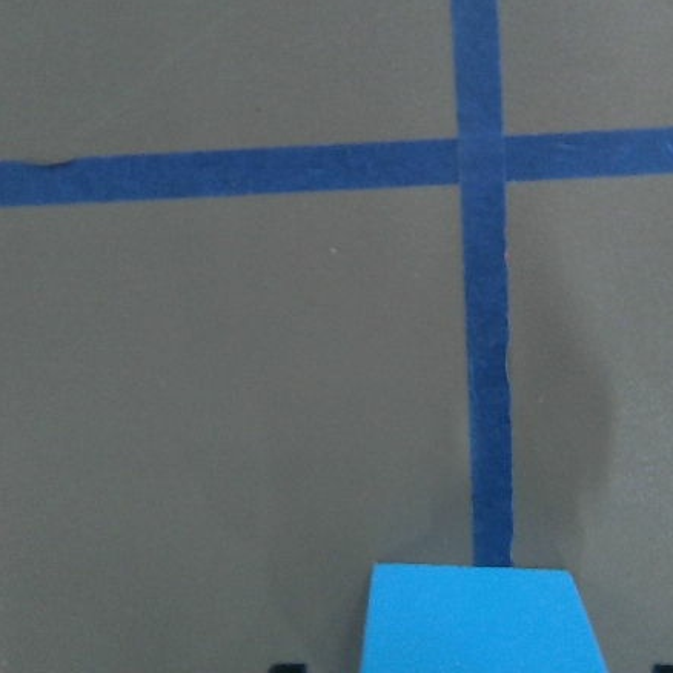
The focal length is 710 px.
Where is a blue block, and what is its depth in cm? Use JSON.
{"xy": [437, 618], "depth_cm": 15.3}
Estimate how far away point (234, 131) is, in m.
0.159
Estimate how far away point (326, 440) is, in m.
0.172
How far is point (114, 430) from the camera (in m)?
0.172
